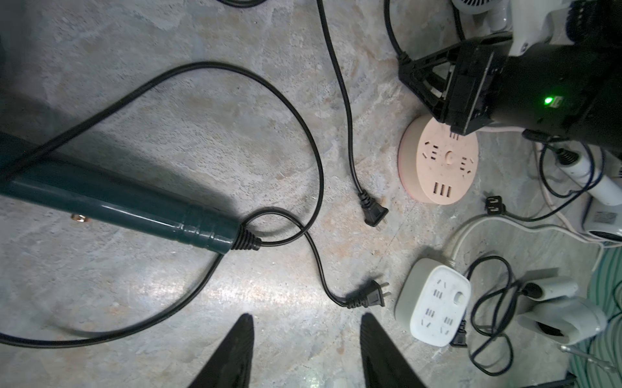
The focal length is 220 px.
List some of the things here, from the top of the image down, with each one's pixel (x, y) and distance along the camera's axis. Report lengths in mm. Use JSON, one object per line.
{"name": "dark green cylindrical tool", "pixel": [57, 181], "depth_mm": 135}
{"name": "black power plug", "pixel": [494, 205], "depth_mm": 337}
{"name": "black power plug", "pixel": [374, 212], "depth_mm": 253}
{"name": "black power plug", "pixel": [372, 294], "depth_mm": 266}
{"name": "white power strip", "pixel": [432, 303], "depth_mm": 282}
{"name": "black power plug", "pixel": [459, 340], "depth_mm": 333}

